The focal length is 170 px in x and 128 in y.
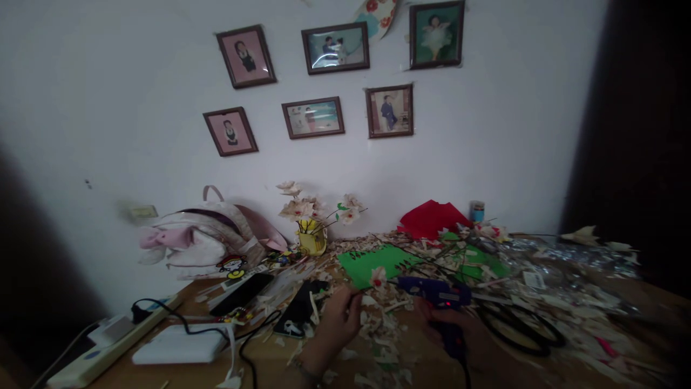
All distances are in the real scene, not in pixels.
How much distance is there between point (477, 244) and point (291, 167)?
761 millimetres

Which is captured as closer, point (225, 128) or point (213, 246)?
point (213, 246)

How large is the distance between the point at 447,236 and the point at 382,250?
252mm

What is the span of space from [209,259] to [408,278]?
0.526 metres

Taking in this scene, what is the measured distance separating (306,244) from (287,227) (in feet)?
0.595

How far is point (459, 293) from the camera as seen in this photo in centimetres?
24.0

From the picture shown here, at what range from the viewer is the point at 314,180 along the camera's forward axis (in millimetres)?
673

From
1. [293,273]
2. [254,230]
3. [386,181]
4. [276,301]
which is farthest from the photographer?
[254,230]

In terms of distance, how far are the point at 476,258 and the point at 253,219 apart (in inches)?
32.09

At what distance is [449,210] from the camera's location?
0.674 meters

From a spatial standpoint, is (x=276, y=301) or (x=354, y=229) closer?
(x=276, y=301)

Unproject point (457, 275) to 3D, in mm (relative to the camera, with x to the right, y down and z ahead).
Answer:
(301, 297, 454)

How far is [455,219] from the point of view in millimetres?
689

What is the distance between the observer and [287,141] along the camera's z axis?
0.630m

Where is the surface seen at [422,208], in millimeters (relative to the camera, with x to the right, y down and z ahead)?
(310, 84, 675)

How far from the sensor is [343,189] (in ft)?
2.239

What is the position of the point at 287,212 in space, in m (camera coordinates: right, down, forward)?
(-0.139, 0.063, 0.409)

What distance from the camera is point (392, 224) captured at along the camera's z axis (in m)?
0.703

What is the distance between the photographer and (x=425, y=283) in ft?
0.783

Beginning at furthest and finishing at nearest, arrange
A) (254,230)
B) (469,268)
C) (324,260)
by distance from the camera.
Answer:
(254,230), (324,260), (469,268)

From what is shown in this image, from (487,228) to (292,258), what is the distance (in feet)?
2.103

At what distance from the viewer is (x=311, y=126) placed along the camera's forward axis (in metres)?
0.599
